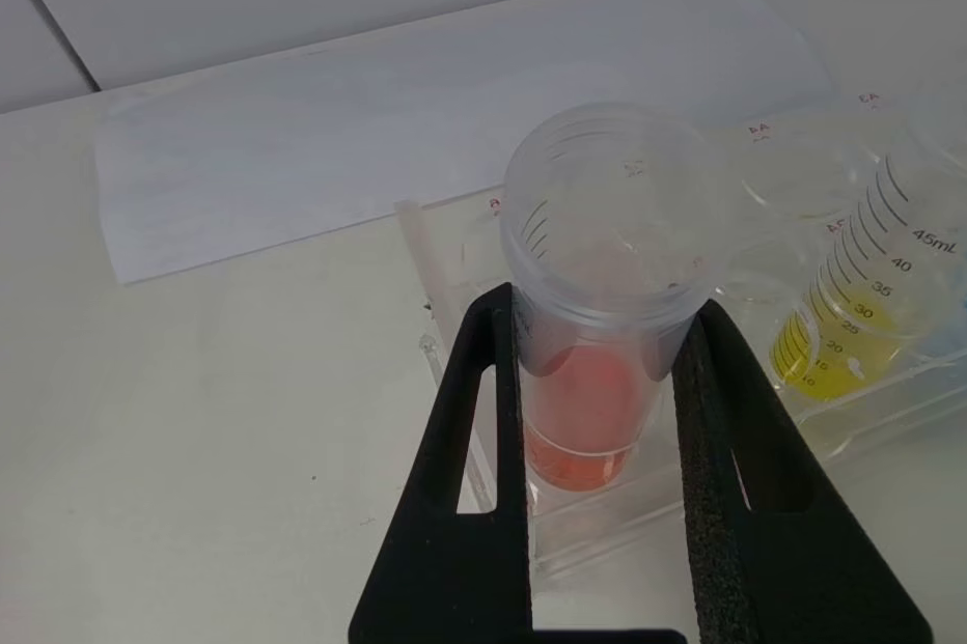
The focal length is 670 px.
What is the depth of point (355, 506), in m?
0.198
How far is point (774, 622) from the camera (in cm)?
6.5
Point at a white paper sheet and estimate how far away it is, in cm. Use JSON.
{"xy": [254, 160], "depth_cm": 26.3}
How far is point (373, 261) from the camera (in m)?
0.244
